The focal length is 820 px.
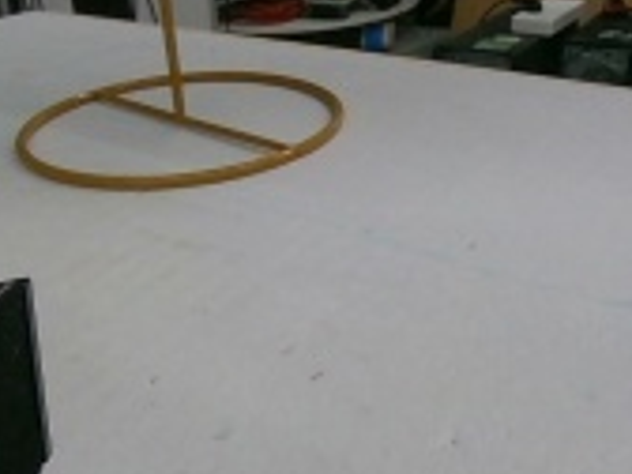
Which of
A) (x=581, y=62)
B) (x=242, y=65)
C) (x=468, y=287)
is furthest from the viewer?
(x=581, y=62)

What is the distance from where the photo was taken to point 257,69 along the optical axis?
1.623 feet

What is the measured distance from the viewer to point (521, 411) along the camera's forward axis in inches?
7.90

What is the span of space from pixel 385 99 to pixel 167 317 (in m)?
0.219

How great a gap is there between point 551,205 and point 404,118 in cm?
11.4

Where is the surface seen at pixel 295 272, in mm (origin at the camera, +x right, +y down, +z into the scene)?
(-7, 12, 269)

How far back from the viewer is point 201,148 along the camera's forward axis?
37.8 cm

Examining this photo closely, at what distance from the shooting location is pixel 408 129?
387 mm

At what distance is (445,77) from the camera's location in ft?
1.503

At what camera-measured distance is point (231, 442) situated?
19.5cm

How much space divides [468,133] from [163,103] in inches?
6.60

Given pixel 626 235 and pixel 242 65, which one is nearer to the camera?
pixel 626 235

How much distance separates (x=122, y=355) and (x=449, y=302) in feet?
0.321

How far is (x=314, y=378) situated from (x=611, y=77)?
1.560 m

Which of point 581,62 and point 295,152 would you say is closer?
point 295,152

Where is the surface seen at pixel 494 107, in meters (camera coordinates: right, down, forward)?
(0.087, -0.063, 0.410)

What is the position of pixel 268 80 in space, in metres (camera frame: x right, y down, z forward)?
(-0.027, -0.087, 0.465)

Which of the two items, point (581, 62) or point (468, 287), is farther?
point (581, 62)

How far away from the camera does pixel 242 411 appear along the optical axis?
20.5 centimetres

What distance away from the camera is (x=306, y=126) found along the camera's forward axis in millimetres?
398

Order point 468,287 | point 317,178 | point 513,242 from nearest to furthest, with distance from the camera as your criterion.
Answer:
point 468,287 < point 513,242 < point 317,178

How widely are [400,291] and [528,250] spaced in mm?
51

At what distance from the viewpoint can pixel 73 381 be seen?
220 mm
